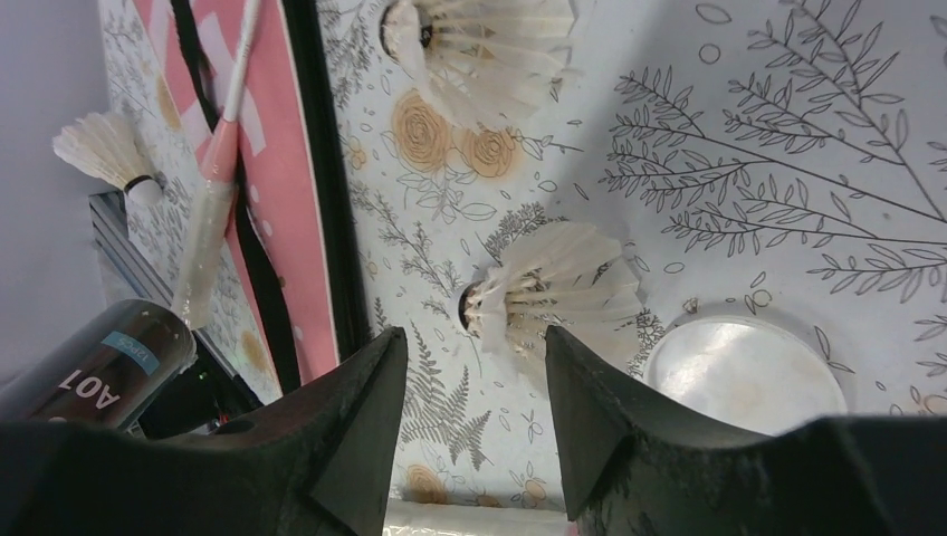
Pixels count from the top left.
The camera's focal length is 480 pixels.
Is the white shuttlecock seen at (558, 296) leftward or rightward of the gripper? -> Right
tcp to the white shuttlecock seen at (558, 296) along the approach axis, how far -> 0.041 meters
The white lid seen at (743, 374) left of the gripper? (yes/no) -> No
